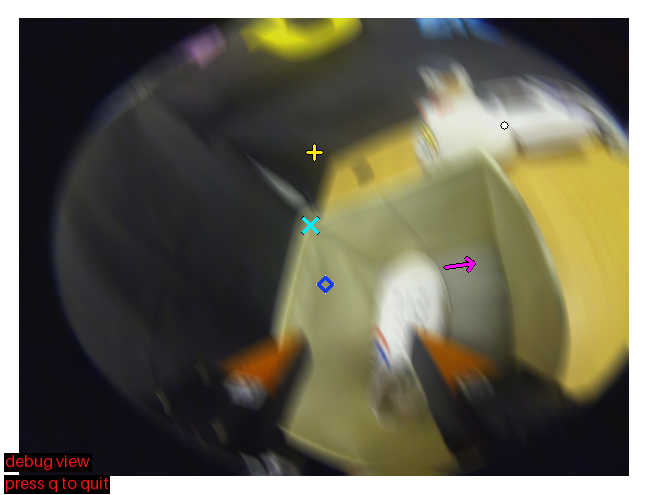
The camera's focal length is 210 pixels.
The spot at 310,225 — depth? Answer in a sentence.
From where the picture was taken, the spot at 310,225 is about 228 millimeters away.
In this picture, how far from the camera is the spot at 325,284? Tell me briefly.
The depth of the spot at 325,284 is 227 millimeters.
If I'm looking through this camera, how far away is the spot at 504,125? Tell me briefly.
The scene depth at the spot at 504,125 is 176 millimeters.
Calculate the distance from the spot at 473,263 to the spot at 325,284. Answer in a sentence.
The spot at 473,263 and the spot at 325,284 are 194 millimeters apart.
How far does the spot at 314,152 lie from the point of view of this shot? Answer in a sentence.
The spot at 314,152 has a depth from the camera of 706 millimeters.
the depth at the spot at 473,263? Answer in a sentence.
From where the picture was taken, the spot at 473,263 is about 223 millimeters away.
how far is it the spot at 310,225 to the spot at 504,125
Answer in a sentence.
Between the spot at 310,225 and the spot at 504,125, the distance is 356 millimeters.
